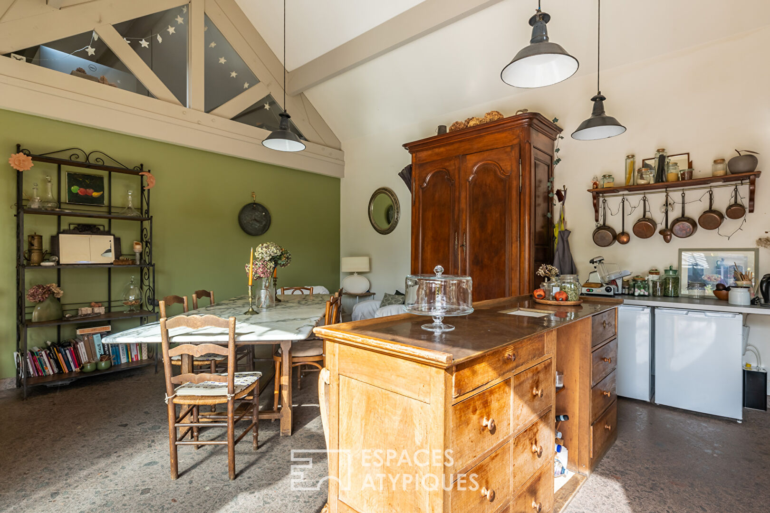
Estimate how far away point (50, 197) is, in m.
3.621
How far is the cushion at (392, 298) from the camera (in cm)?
494.9
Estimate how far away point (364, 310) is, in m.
4.996
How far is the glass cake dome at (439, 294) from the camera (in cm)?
147.1
